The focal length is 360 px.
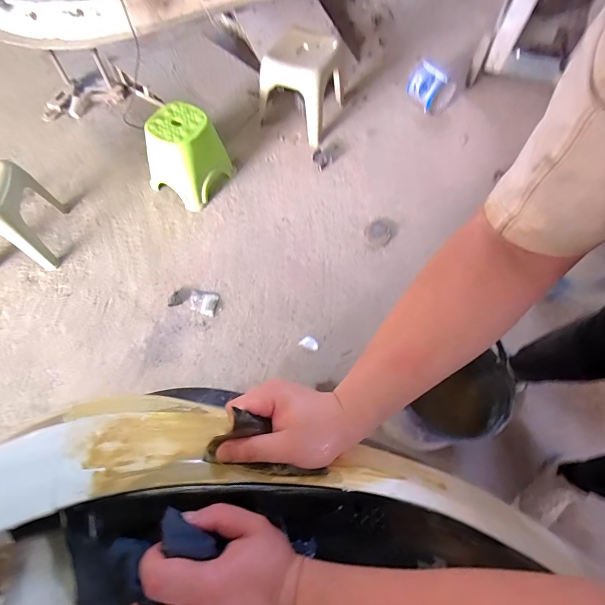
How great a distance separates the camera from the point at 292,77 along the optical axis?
1.558 meters

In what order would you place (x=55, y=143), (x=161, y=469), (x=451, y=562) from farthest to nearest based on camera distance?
1. (x=55, y=143)
2. (x=451, y=562)
3. (x=161, y=469)

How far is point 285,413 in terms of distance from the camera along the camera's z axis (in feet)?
1.036

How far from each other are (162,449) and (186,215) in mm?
1420

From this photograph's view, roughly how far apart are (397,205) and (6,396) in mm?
1697

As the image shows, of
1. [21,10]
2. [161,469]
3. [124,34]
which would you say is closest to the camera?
[161,469]

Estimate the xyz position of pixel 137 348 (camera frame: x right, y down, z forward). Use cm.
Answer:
(-61.4, 17.2, 128.3)

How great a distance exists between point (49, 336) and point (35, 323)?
86 mm

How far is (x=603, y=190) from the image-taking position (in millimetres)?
285

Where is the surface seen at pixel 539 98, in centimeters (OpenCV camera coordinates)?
(104.2, -89.6, 177.8)

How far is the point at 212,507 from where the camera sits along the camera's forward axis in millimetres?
271

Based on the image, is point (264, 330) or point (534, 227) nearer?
point (534, 227)

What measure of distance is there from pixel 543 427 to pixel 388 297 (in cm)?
67.0

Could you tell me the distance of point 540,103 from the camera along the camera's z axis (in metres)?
1.759

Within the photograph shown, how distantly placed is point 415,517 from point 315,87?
171.7cm

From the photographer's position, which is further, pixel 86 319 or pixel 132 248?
pixel 132 248

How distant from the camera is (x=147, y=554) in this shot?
0.786 feet

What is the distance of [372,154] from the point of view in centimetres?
177.6

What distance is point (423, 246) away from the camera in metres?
1.495

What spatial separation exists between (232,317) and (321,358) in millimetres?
371

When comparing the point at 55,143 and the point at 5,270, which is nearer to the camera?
the point at 5,270

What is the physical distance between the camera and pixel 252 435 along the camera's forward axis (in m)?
0.309

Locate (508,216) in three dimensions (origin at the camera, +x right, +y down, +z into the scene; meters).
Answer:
(0.177, -0.072, 0.336)
